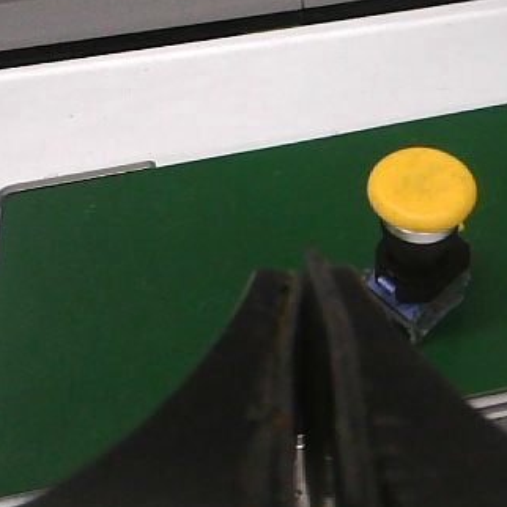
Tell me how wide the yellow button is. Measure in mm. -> Roughly 36 mm.
